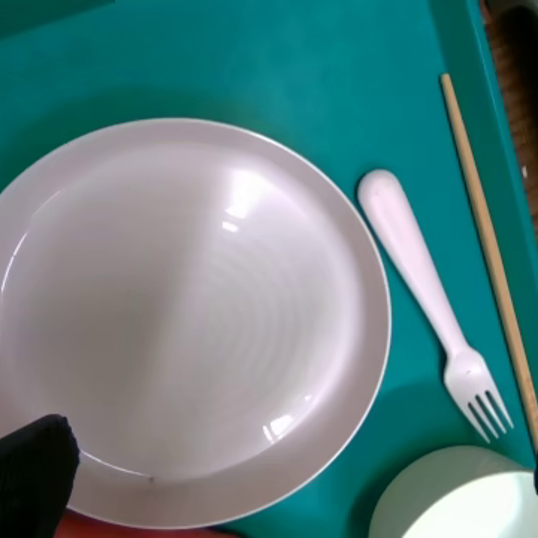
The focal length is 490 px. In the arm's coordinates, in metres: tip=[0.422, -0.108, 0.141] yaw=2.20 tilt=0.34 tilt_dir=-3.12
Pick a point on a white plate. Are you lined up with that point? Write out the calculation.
White plate: at (172, 298)
Where the gripper would land: (247, 290)
Offset right in the picture ≈ -0.034 m
Offset up in the picture ≈ -0.002 m
Picture right, in the arm's axes = (cos(yaw), sin(yaw)) = (cos(2.20), sin(2.20)) = (-0.589, 0.808)
Picture up, in the arm's axes = (-sin(yaw), cos(yaw)) = (-0.808, -0.589)
Move = offset right * picture right + offset up * picture up = -0.034 * (-0.589, 0.808) + (-0.002) * (-0.808, -0.589) = (0.022, -0.026) m
Goal = tip + move = (0.422, -0.108) + (0.022, -0.026) = (0.444, -0.134) m
Distance to move = sqrt(0.022^2 + (-0.026)^2) = 0.034 m
Lined up (within 0.02 m)? 0.034 >= 0.02, so no
